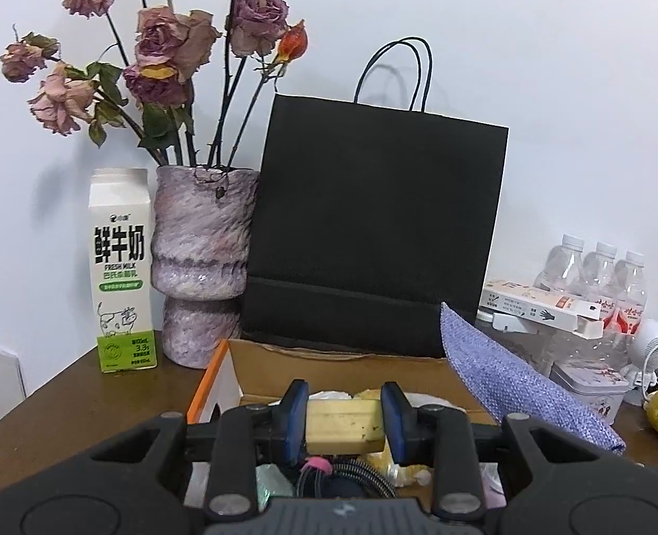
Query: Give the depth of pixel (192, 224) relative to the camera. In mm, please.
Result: 400 mm.
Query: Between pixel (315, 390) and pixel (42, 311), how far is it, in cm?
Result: 56.6 cm.
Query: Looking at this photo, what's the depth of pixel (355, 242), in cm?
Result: 40.6 cm.
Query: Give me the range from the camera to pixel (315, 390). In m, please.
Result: 0.405 m.
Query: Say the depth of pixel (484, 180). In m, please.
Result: 0.371 m.
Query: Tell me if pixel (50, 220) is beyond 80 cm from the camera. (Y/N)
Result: N.
